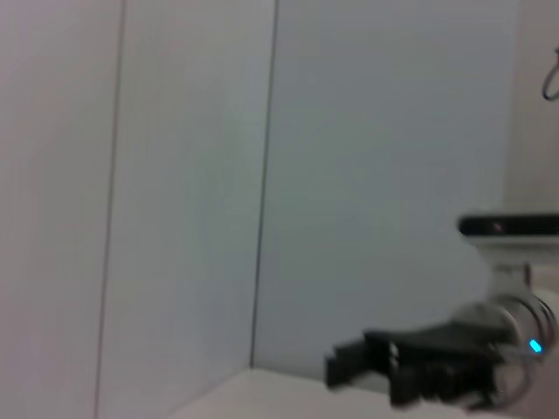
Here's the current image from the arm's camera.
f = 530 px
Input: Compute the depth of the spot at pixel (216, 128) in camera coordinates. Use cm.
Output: ~73.8 centimetres.
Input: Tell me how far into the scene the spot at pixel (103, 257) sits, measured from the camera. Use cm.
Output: ~54.4 centimetres.
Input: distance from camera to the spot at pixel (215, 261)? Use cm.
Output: ~76.5 centimetres.
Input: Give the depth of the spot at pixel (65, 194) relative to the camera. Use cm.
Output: ~49.1 centimetres.
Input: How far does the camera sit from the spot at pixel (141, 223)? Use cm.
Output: ~59.9 centimetres.
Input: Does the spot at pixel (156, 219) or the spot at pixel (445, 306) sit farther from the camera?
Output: The spot at pixel (445, 306).
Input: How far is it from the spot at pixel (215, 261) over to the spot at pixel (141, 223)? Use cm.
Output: ~18.7 centimetres.
